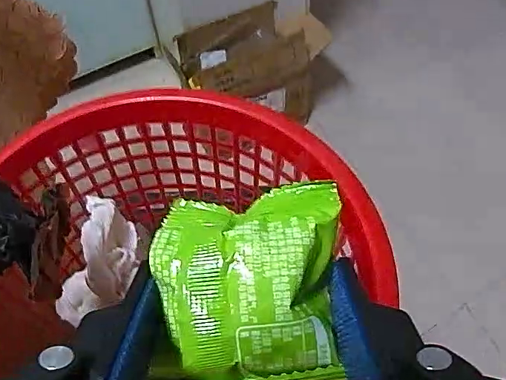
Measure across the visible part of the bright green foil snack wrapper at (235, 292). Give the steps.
True span ≈ 4.0 cm
Edge pixels: (160, 294), (326, 290)
Span in pixels = sqrt((326 - 160)^2 + (294 - 290)^2) = 166 px
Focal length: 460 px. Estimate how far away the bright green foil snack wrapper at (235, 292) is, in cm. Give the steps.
Depth = focal length * true span / span in pixels = 460 * 4.0 / 166 = 11.1 cm
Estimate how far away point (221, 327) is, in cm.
10.0
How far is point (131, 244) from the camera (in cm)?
23.0
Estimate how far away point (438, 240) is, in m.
0.892
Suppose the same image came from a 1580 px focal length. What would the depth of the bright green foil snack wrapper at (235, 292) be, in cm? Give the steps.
Depth = focal length * true span / span in pixels = 1580 * 4.0 / 166 = 38.1 cm
